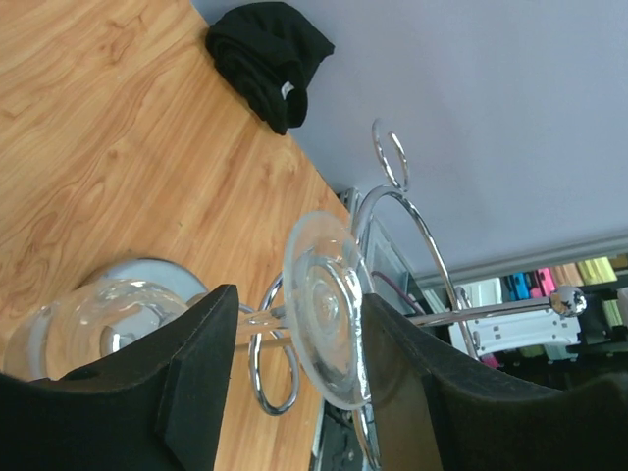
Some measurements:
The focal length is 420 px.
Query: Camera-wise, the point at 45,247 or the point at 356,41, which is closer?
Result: The point at 45,247
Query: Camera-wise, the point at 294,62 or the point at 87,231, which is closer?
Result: The point at 87,231
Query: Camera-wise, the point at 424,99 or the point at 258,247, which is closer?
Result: The point at 258,247
